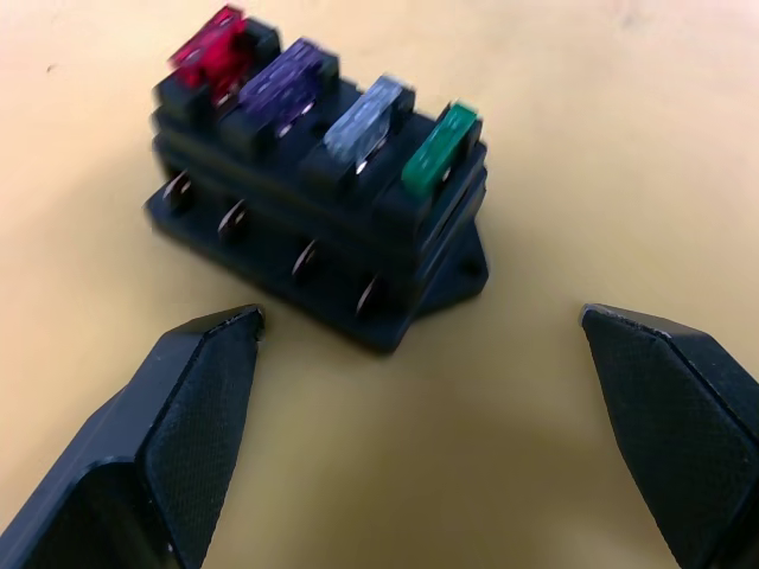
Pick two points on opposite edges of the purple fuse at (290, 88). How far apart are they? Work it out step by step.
Actual size ≈ 1.1 cm
Opposite edges: (268, 67), (309, 107)
Apparent size = √((309 − 268)² + (107 − 67)²) = 57 px
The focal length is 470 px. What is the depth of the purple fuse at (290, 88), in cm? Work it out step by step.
Depth = focal length × actual size / apparent size = 470 × 1.1 / 57 = 9.1 cm
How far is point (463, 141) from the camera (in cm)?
9.1
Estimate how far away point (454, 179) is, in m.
0.093
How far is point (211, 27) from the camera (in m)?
0.096
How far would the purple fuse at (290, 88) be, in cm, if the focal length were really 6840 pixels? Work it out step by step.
Depth = focal length × actual size / apparent size = 6840 × 1.1 / 57 = 132.0 cm
